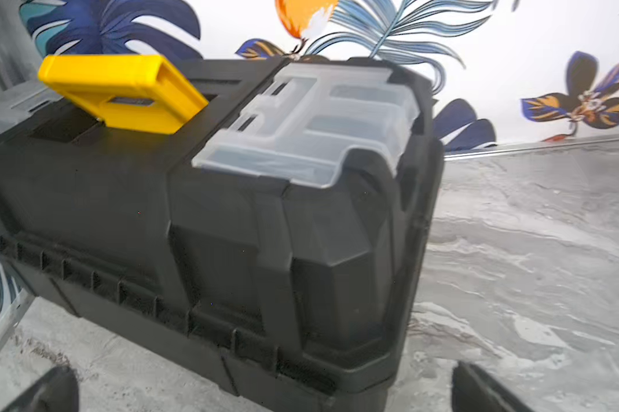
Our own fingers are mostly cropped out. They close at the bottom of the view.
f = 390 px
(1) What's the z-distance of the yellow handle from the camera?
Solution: 28.0 centimeters from the camera.
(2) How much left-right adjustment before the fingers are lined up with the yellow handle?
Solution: Approximately 8.9 centimeters to the left.
